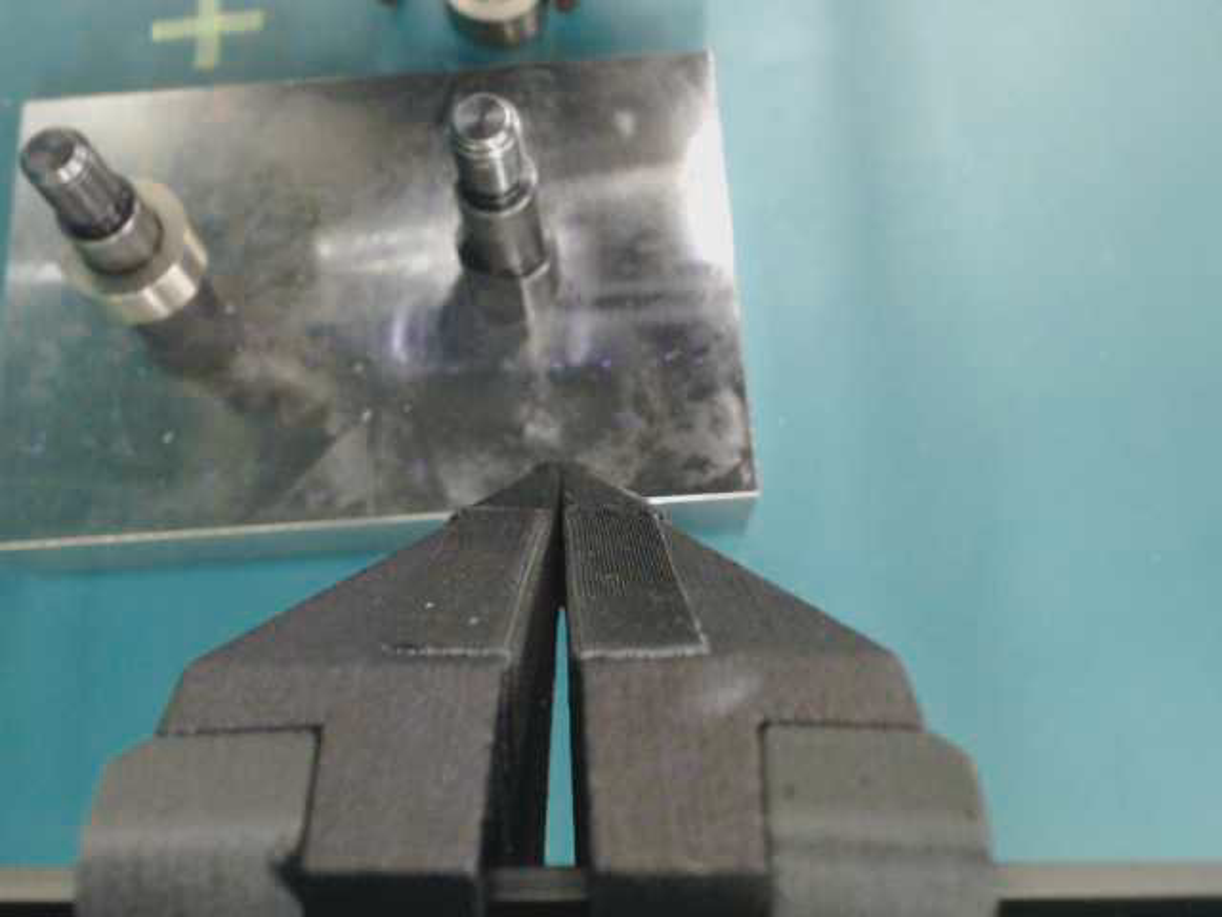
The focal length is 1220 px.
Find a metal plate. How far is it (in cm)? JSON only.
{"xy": [375, 409], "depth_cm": 23.5}
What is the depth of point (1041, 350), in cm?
25.6
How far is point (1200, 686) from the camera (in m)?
0.233
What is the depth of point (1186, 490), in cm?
24.6
